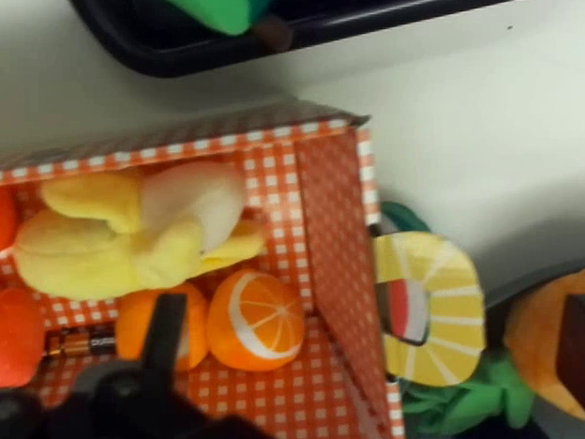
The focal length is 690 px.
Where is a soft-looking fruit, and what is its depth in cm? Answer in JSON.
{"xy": [257, 318], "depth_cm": 36.5}
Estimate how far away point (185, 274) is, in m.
0.329
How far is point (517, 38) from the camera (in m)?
0.348
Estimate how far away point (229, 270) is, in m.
0.403
